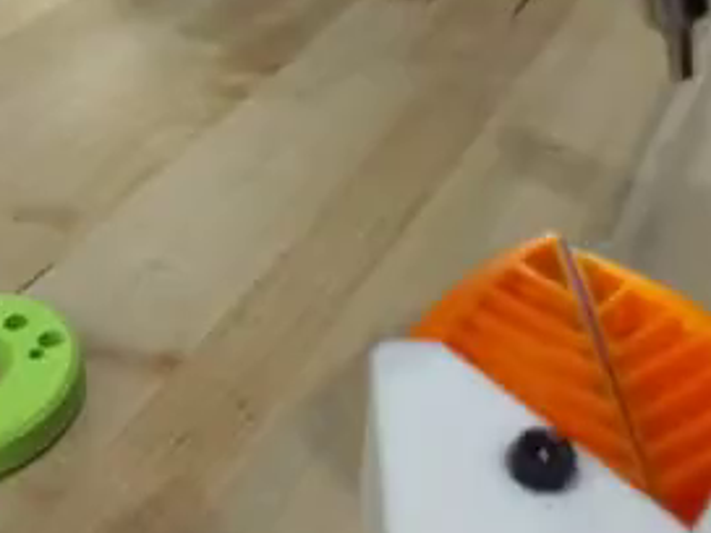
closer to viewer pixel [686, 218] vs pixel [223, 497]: pixel [223, 497]
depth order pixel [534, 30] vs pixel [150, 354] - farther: pixel [534, 30]
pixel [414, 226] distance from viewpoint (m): 0.474
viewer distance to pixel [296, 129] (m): 0.541
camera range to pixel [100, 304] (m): 0.425
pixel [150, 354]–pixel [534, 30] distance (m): 0.374
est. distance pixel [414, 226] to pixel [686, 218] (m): 0.138
